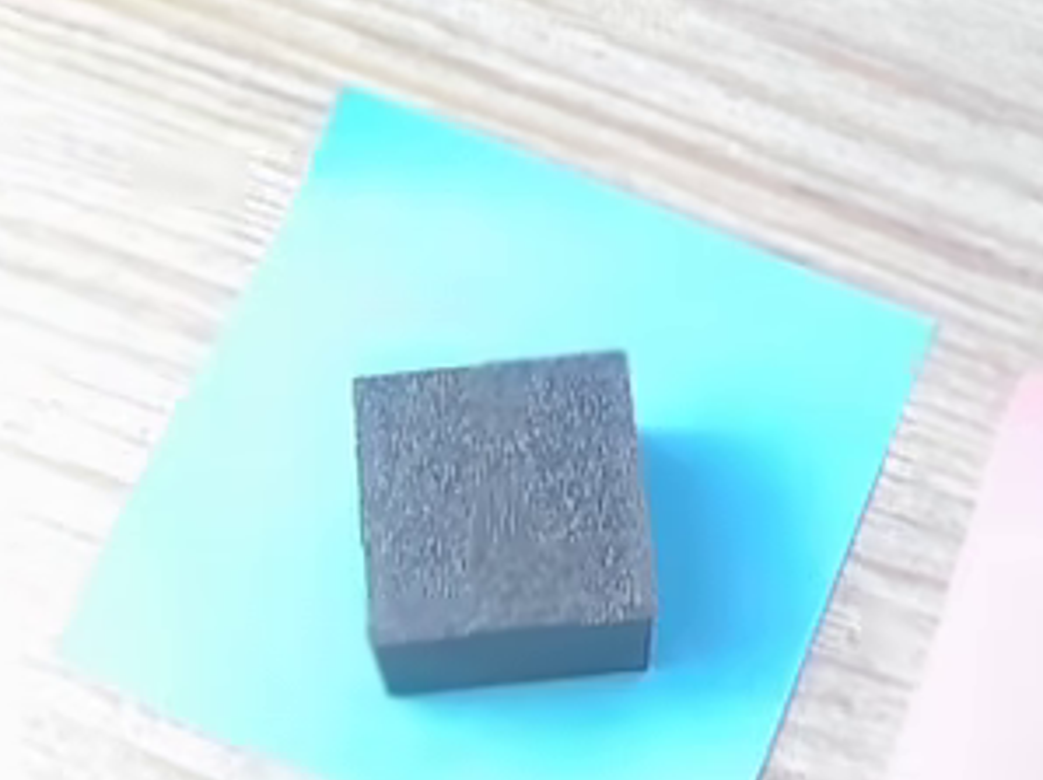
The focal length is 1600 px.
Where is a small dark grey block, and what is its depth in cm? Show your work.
Position in the image: (502, 498)
Endpoints: (487, 367), (520, 680)
Size in pixels = sqrt((520 - 487)^2 + (680 - 367)^2) = 315 px
Real size: about 5.1 cm
Depth = focal length * real size / size in pixels = 1600 * 5.1 / 315 = 25.9 cm
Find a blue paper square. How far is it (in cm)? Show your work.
Position in the image: (439, 246)
Endpoints: (200, 377), (813, 634)
Size in pixels = sqrt((813 - 200)^2 + (634 - 377)^2) = 665 px
Real size: about 11.9 cm
Depth = focal length * real size / size in pixels = 1600 * 11.9 / 665 = 28.6 cm
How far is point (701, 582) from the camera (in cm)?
27.0
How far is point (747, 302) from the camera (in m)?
0.290
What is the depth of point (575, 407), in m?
0.256
